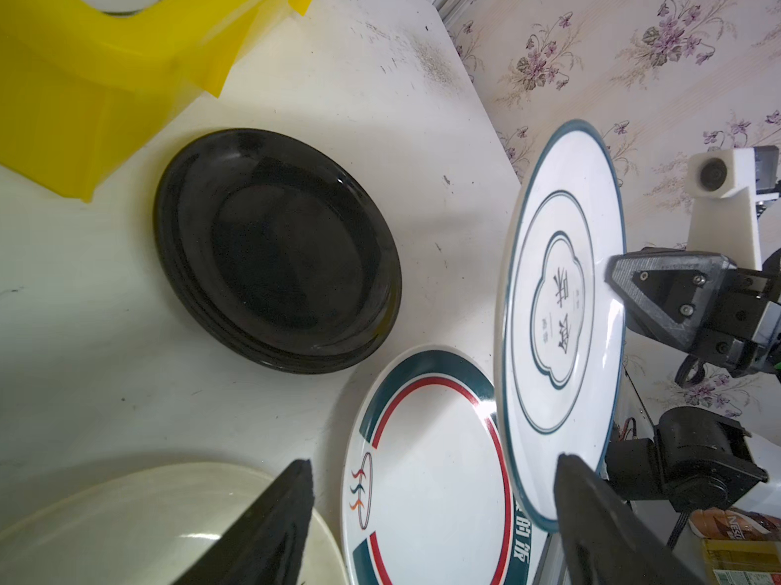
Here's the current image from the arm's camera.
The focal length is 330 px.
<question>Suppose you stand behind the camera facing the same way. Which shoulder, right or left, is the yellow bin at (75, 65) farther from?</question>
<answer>right</answer>
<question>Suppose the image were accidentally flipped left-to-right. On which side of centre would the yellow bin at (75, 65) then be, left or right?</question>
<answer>right</answer>
